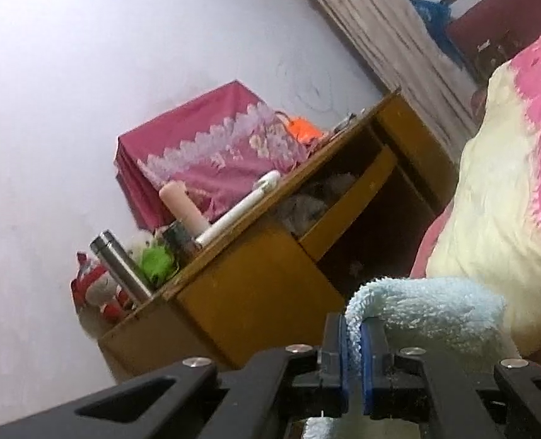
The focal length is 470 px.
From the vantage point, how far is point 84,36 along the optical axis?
1580mm

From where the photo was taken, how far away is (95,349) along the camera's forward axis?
3.787 ft

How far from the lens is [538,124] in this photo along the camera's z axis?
0.70 metres

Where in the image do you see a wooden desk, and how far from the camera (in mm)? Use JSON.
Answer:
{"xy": [280, 259], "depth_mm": 1049}

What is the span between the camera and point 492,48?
216.3cm

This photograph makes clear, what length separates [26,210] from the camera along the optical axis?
1.19 metres

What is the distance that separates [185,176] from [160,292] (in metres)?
0.64

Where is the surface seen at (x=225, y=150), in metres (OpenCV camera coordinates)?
(-0.156, -0.234, 1.589)

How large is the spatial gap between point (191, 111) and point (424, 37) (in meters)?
1.61

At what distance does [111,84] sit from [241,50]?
0.80 metres

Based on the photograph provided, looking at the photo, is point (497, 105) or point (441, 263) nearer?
point (441, 263)

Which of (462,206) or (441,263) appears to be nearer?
(441,263)

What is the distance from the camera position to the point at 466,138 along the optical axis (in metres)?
2.53

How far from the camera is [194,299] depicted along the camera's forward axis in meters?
0.87

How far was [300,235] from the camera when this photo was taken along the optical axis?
44.96 inches

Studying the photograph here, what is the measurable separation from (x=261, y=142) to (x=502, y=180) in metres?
1.19

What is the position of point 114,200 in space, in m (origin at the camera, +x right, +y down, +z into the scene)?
(-0.481, -0.057, 1.388)

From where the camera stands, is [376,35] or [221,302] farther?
[376,35]
